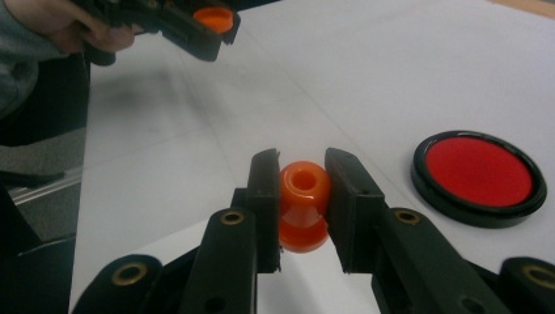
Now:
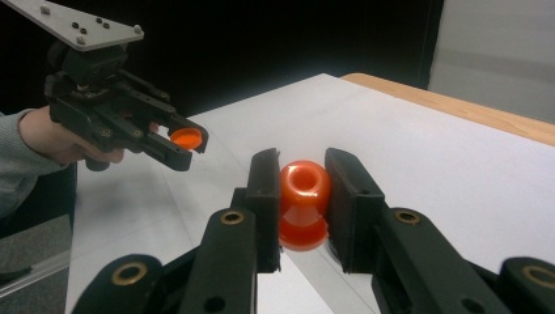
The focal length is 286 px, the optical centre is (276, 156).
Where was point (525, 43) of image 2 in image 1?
out of view
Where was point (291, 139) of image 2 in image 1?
[352, 46]
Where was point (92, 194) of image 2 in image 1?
[107, 95]
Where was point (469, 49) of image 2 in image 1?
out of view
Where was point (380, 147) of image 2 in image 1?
[477, 63]
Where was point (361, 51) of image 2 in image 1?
out of view
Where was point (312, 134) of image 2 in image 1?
[380, 42]
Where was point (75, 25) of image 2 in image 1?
out of view
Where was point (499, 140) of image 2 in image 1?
out of view
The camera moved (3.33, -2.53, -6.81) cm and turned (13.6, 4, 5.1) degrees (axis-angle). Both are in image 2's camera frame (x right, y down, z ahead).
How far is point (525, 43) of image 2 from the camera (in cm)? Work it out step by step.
In image 1: out of view, so can't triangulate
Depth ≈ 122.8 cm
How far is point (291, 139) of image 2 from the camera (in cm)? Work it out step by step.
In image 1: (352, 46)
Lens distortion: small
With the camera's turn undone = (352, 46) rotated by (-13.6, -4, -5.1) degrees = (321, 115)
Parallax in x = 321 - 291 = 30 px
Pixels from centre = 321 - 276 = 45 px
Depth = (focal length · move right - pixels from centre · move ahead) / parallax = (286 · 3.33 - 45 · (-6.81)) / 30 = (952.38 - (-306.45)) / 30 = 1258.83 / 30 = 42.0 cm
